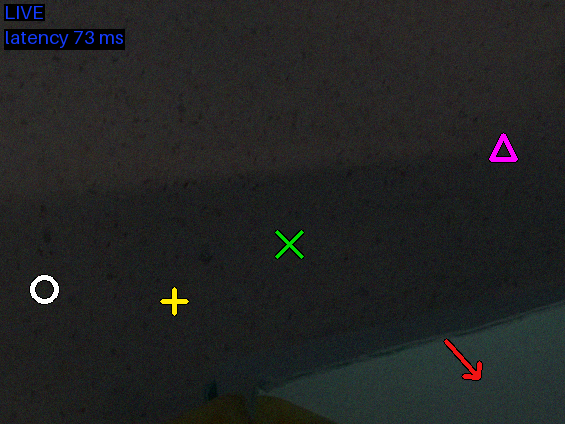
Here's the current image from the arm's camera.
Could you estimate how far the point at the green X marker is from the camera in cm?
roughly 22.5 centimetres
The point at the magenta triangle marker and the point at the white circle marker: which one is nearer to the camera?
the point at the white circle marker
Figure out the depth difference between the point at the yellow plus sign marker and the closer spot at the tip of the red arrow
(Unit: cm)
roughly 8.0 centimetres
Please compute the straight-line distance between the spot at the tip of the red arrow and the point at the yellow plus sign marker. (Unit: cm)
roughly 12.1 centimetres
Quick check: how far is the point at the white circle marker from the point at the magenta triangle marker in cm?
roughly 24.3 centimetres
